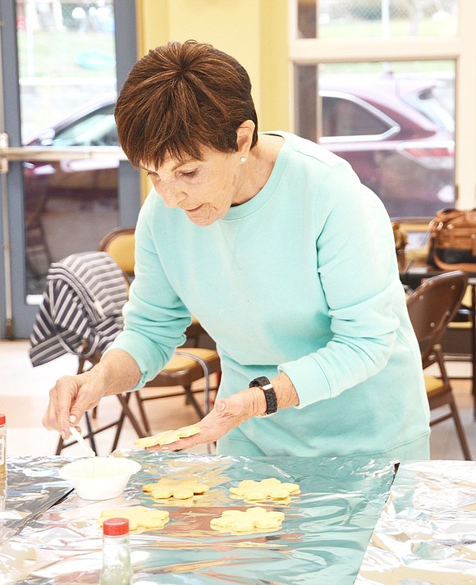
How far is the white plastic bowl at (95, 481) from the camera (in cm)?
157.5
